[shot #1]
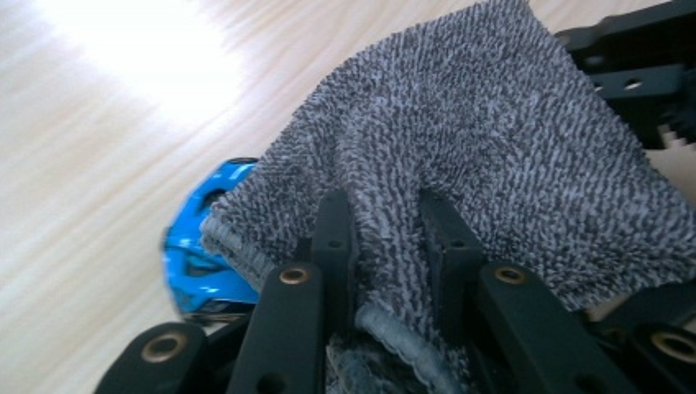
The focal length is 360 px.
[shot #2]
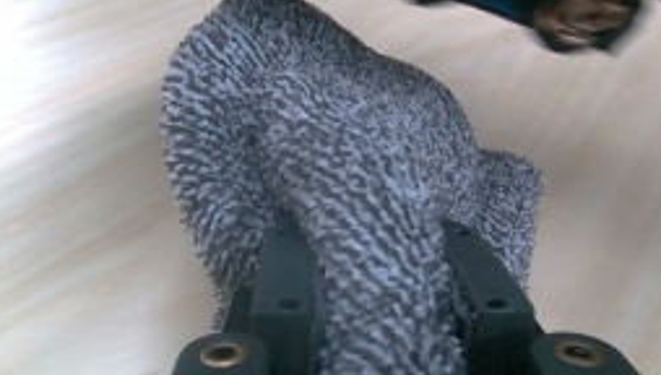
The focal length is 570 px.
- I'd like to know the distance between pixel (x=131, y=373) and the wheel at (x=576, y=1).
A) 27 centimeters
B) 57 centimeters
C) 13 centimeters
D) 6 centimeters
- C)
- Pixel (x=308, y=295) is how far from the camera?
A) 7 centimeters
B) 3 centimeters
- A)
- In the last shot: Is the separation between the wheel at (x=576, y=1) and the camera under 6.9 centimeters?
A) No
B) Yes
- A)
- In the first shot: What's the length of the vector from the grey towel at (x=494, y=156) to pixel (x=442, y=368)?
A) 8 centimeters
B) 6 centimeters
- B)
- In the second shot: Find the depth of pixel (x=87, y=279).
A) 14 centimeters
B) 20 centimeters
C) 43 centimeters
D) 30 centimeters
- A)
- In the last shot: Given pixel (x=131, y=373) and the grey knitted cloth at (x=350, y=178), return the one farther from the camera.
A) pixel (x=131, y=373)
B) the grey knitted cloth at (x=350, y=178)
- A)
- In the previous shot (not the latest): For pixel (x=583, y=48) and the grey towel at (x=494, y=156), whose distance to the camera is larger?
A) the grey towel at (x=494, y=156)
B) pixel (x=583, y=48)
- B)
